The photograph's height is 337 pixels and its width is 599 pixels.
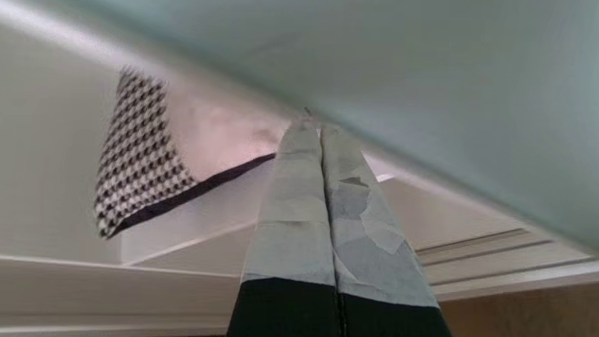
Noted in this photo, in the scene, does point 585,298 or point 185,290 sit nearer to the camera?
point 585,298

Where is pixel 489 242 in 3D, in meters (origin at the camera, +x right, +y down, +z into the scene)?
(0.354, 0.138, 0.843)

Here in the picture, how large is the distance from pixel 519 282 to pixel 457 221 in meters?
0.15

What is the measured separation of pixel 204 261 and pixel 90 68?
1.574ft

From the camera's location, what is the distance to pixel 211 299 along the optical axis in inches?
39.32

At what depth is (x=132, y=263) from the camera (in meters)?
0.81

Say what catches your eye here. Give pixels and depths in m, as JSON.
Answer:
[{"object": "cushion", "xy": [142, 157], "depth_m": 0.605}]

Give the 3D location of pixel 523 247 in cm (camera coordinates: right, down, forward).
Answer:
(39.8, 14.1, 80.6)

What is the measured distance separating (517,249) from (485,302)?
155 mm

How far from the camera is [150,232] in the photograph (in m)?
0.77

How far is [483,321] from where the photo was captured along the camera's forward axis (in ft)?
2.94

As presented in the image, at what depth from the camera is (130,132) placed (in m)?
0.63

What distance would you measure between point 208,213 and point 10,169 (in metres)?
0.35

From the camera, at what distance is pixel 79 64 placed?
842mm

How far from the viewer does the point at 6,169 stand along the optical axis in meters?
0.70

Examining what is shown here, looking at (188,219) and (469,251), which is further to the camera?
(469,251)

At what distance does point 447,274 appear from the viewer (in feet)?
2.93

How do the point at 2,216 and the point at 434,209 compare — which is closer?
the point at 2,216
